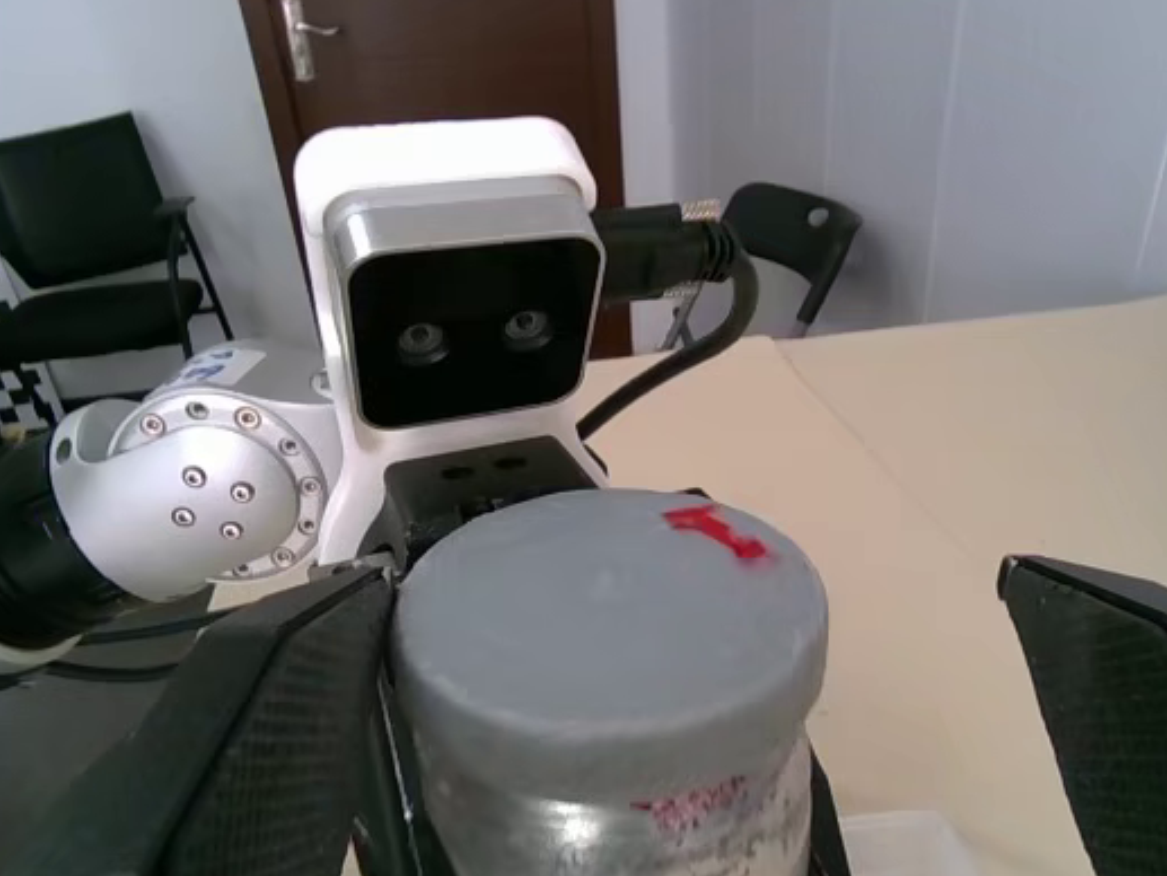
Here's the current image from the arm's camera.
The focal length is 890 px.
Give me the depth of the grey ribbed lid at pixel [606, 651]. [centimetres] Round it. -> ~9cm.
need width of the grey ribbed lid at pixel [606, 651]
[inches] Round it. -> ~2in.
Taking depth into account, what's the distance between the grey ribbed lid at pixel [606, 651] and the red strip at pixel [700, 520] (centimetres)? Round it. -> ~3cm.
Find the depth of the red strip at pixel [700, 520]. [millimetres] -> ~113mm.
